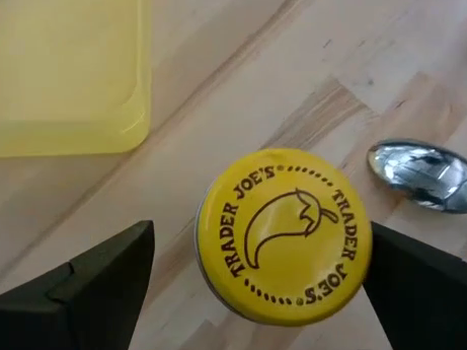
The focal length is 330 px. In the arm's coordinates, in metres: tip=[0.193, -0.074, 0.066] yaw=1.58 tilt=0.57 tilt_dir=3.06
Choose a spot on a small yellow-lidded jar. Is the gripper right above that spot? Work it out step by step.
Small yellow-lidded jar: pixel (284, 239)
Where the gripper would land: (253, 233)
Error right in the image: about 0.004 m
Error up in the image: about -0.003 m
Image right, in the arm's axes = (cos(yaw), sin(yaw)) = (cos(1.58), sin(1.58)) = (-0.009, 1.000)
Image up, in the arm's axes = (-sin(yaw), cos(yaw)) = (-1.000, -0.009)
Move = error right * image right + error up * image up = 0.004 * (-0.009, 1.000) + (-0.003) * (-1.000, -0.009) = (0.003, 0.004) m
Target = tip + move = (0.193, -0.074) + (0.003, 0.004) = (0.196, -0.070) m
Length of the move = sqrt(0.003^2 + 0.004^2) = 0.005 m
Lined up (within 0.02 m)? 0.005 < 0.02, so yes
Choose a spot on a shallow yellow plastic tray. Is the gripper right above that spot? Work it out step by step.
Shallow yellow plastic tray: pixel (22, 61)
Where the gripper would land: (253, 233)
Error right in the image: about -0.137 m
Error up in the image: about 0.114 m
Image right, in the arm's axes = (cos(yaw), sin(yaw)) = (cos(1.58), sin(1.58)) = (-0.009, 1.000)
Image up, in the arm's axes = (-sin(yaw), cos(yaw)) = (-1.000, -0.009)
Move = error right * image right + error up * image up = -0.137 * (-0.009, 1.000) + 0.114 * (-1.000, -0.009) = (-0.113, -0.138) m
Target = tip + move = (0.193, -0.074) + (-0.113, -0.138) = (0.080, -0.212) m
Length of the move = sqrt((-0.113)^2 + (-0.138)^2) = 0.178 m
Lined up (within 0.02 m)? 0.178 >= 0.02, so no
